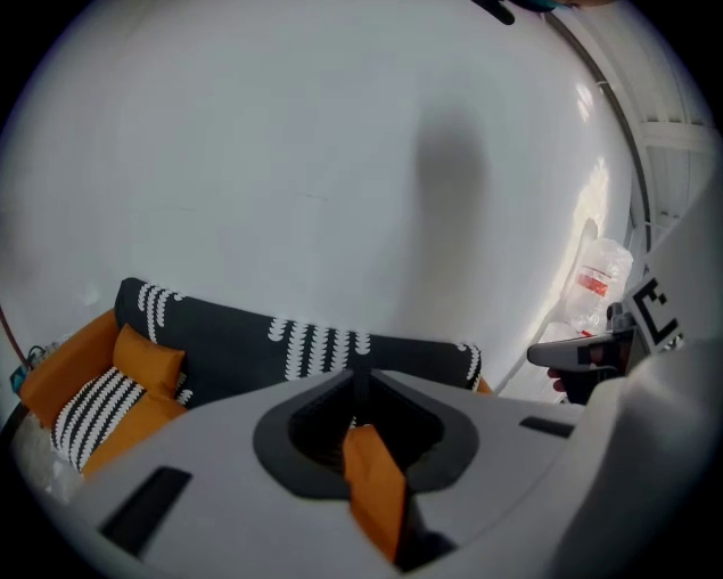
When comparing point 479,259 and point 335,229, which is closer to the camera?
point 335,229

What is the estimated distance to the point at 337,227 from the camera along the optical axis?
382mm

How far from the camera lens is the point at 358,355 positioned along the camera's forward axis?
47.3 centimetres

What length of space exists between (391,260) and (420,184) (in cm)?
19.9

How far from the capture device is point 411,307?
0.49 m

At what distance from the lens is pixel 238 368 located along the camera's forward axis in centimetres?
41.7

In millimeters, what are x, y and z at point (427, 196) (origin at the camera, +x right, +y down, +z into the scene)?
(159, -224, 370)

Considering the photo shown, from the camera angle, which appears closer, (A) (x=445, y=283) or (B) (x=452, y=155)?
(B) (x=452, y=155)

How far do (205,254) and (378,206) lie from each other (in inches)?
18.41

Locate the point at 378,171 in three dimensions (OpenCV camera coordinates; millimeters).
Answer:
(38, -264, 340)

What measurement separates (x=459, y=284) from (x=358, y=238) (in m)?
0.33

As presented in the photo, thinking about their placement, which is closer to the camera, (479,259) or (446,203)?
(446,203)

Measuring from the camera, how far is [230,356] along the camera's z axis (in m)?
0.41

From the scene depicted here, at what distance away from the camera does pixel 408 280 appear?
1.483 feet

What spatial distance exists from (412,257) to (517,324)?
0.60 metres

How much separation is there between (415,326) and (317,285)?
1.042 ft

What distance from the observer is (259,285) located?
0.41 metres

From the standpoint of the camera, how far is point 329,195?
0.35 m

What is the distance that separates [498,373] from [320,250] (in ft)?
3.28

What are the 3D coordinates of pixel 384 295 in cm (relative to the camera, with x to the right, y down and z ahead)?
(6.2, 1.7, 46.2)

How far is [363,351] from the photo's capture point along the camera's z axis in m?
0.48
